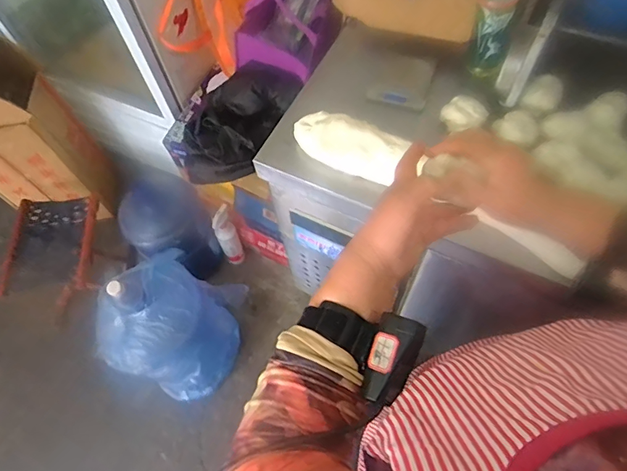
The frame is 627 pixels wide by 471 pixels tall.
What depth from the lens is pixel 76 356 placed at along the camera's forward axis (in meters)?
1.397

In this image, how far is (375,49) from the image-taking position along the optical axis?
32.49 inches

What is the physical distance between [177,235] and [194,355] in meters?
0.391

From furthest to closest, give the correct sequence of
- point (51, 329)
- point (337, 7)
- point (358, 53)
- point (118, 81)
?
point (118, 81), point (51, 329), point (337, 7), point (358, 53)

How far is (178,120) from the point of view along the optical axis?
1253mm

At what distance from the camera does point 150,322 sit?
1.030 metres

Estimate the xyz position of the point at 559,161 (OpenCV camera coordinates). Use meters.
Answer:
(0.390, -0.118, 0.697)

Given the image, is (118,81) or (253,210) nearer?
(253,210)

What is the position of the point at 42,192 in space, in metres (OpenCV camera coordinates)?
(-0.904, -0.143, 1.465)

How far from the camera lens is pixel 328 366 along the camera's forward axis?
344 millimetres

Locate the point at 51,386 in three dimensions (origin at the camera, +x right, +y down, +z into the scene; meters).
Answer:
(-0.818, 0.471, 1.373)

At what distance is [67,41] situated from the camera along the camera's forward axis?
146.8 centimetres

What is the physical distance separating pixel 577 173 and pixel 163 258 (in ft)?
3.189

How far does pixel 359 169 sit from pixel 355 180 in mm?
20

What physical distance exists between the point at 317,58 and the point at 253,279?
80.4 centimetres

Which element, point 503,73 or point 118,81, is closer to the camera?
point 503,73

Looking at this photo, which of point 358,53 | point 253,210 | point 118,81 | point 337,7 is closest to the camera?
point 358,53

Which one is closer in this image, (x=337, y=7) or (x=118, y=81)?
(x=337, y=7)

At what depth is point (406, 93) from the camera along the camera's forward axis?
0.802 meters

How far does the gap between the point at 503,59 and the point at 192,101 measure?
88.9 centimetres

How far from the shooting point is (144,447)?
4.267 ft

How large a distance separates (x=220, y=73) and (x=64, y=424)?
3.816 feet

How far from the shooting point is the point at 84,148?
1544mm
